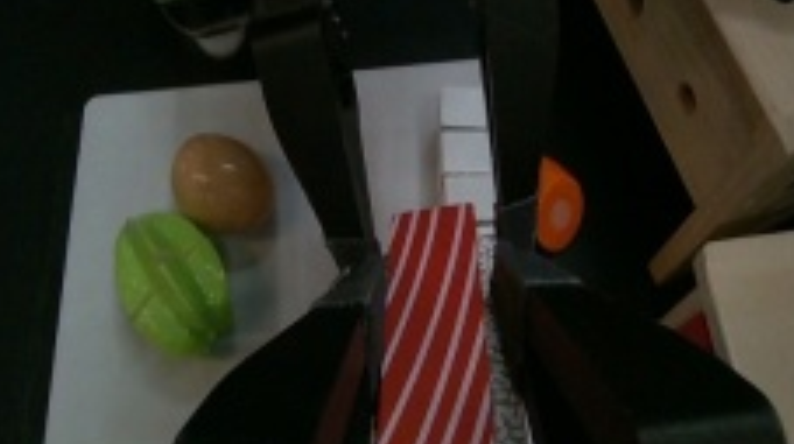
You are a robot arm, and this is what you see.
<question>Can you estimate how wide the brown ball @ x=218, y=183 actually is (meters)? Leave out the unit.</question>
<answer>0.05</answer>
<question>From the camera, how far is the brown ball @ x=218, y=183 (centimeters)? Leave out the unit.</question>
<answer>31</answer>
